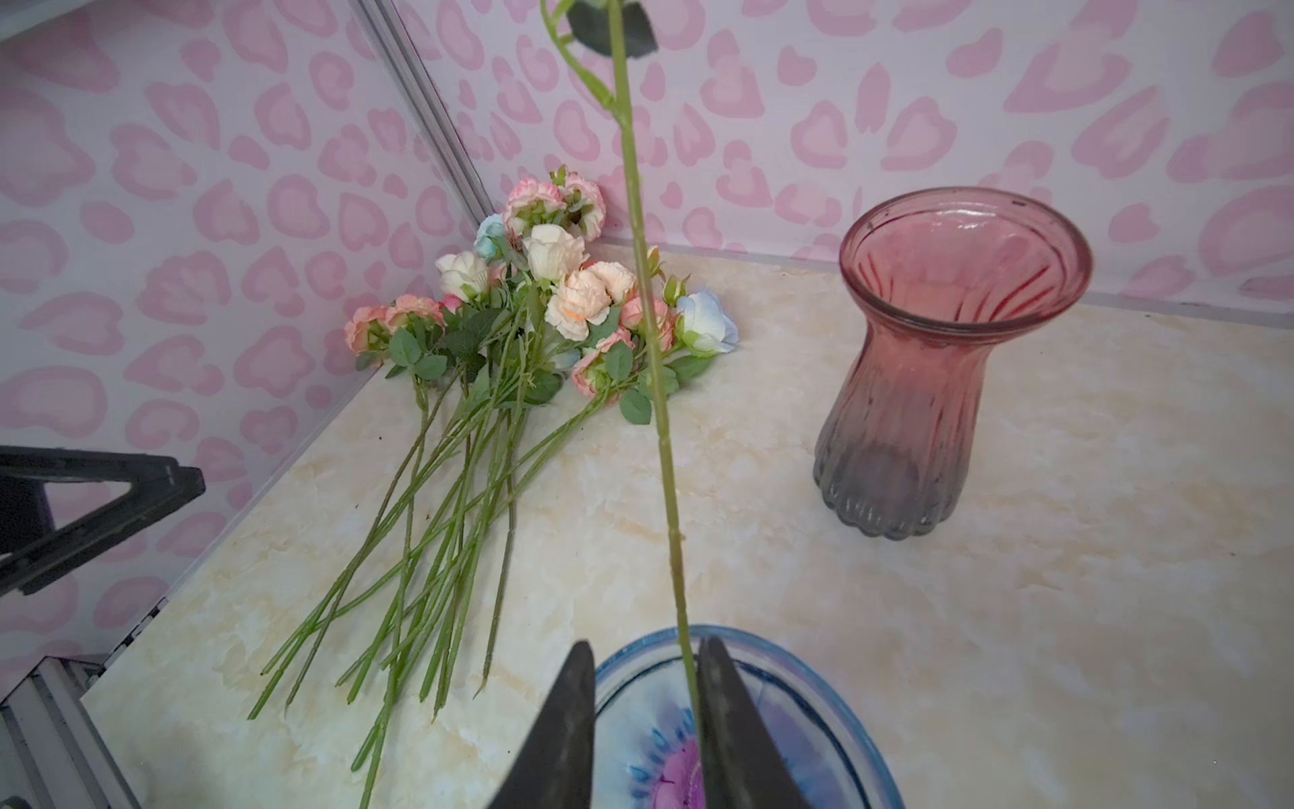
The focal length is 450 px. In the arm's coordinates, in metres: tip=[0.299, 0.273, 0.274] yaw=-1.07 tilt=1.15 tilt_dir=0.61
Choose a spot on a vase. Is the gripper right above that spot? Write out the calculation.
Vase: pixel (964, 265)
Going straight down, the gripper lands at: (738, 748)
Gap right in the picture ≈ 0.158 m
Gap up in the picture ≈ 0.181 m
Picture right, in the arm's axes = (cos(yaw), sin(yaw)) = (cos(-1.07), sin(-1.07)) = (0.480, -0.877)
Picture up, in the arm's axes = (-sin(yaw), cos(yaw)) = (0.877, 0.480)
Move = gap right × picture right + gap up × picture up = 0.158 × (0.480, -0.877) + 0.181 × (0.877, 0.480) = (0.235, -0.052) m
Target = tip + move = (0.299, 0.273) + (0.235, -0.052) = (0.534, 0.221) m
Length of the move = √(0.235² + (-0.052)²) = 0.241 m
Lined up (within 0.02 m)? 0.241 ≥ 0.02, so no
